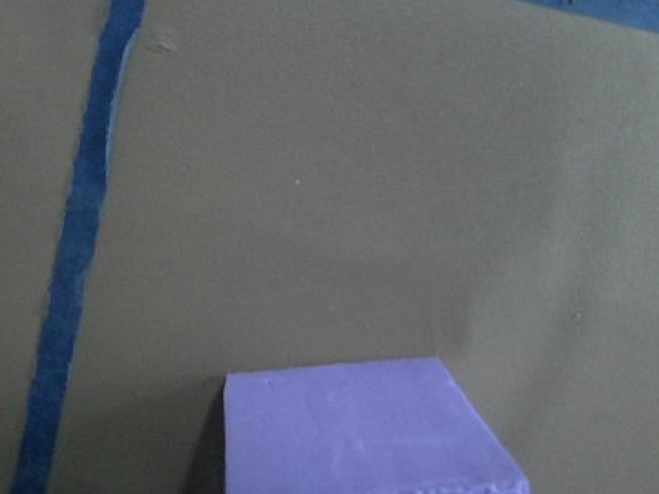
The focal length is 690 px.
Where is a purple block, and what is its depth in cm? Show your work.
Pixel: (365, 445)
Opposite edges: (226, 444), (500, 444)
Size in pixels = 500 − 226 = 274 px
True size ≈ 6.0 cm
Depth = focal length × true size / size in pixels = 690 × 6.0 / 274 = 15.1 cm
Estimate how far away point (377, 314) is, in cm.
19.2
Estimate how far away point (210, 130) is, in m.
0.182
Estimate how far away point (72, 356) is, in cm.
18.8
